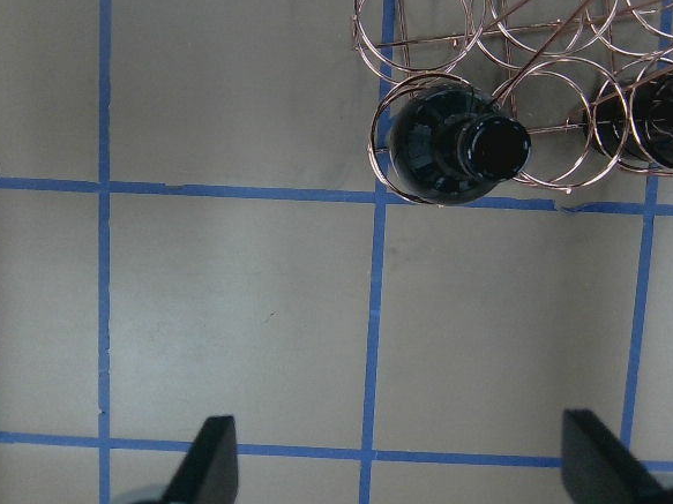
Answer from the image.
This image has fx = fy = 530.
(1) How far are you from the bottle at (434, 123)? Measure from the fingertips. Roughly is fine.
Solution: 18 centimetres.
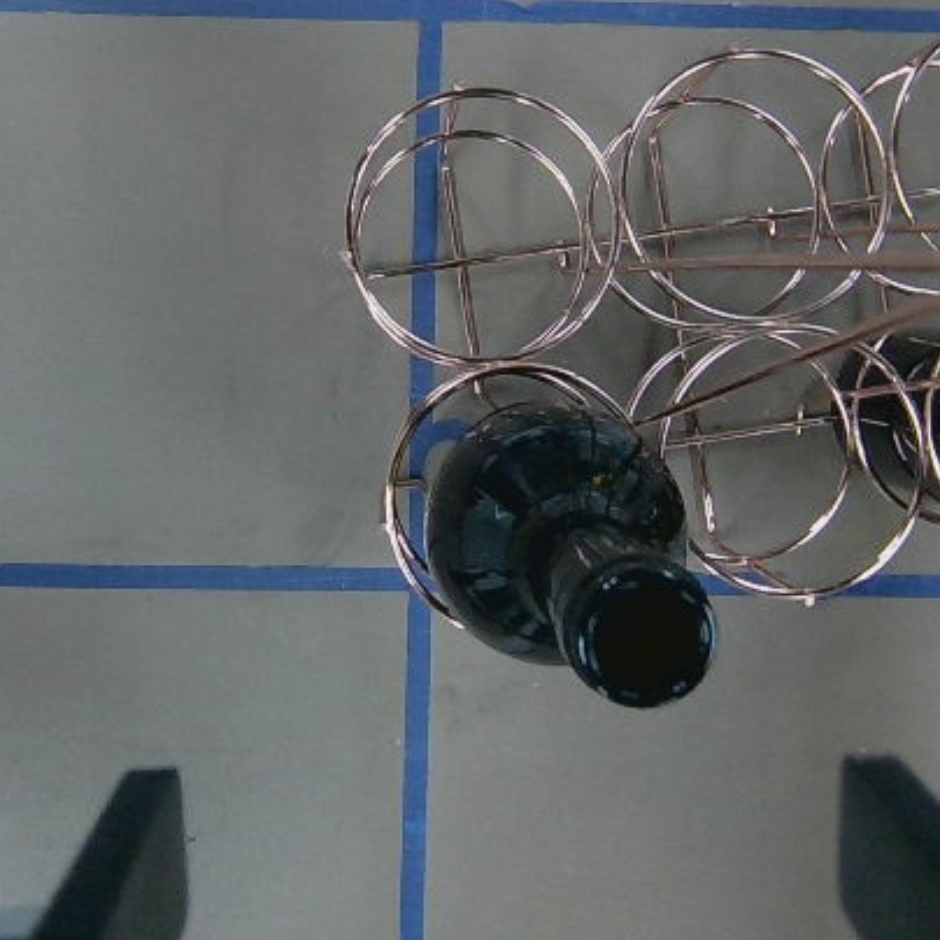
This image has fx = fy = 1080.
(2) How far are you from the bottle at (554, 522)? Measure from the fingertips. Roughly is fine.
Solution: 10 centimetres.
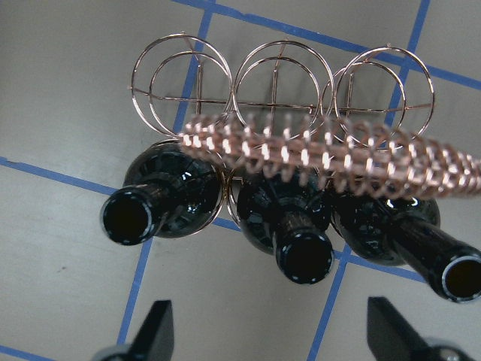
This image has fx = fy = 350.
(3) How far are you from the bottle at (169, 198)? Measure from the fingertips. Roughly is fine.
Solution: 8 centimetres.
